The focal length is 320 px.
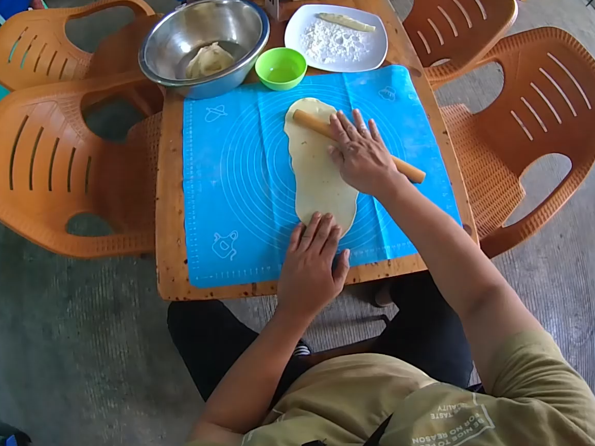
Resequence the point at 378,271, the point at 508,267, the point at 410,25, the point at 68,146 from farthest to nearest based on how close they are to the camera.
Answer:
the point at 508,267 → the point at 410,25 → the point at 68,146 → the point at 378,271

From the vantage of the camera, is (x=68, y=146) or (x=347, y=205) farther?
(x=68, y=146)

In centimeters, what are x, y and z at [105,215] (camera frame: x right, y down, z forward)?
(-60.2, -0.9, 86.2)

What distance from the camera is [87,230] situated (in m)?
1.166

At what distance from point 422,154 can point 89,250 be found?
79.0cm

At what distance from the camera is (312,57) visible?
620 mm

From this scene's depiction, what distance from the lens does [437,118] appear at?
1.945ft

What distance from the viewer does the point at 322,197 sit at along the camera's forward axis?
551mm

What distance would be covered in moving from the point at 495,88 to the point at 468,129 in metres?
0.697

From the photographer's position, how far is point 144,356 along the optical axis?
1052 millimetres

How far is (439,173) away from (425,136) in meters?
0.083

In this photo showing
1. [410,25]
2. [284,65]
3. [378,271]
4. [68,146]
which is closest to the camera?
[378,271]

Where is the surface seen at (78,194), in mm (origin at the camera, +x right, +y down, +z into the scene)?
(-656, -68, 782)

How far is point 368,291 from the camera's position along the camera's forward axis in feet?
3.465

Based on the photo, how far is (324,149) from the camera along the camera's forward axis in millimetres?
568

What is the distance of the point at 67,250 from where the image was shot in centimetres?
63.5

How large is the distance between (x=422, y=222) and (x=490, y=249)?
19.99 inches

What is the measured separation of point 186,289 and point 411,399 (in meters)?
0.394

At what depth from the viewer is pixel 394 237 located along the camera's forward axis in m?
0.534

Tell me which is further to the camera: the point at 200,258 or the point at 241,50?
the point at 241,50

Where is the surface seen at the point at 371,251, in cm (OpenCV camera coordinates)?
(12.6, 4.9, 52.9)

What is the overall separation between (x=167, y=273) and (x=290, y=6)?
707mm

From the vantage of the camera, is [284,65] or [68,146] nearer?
[284,65]
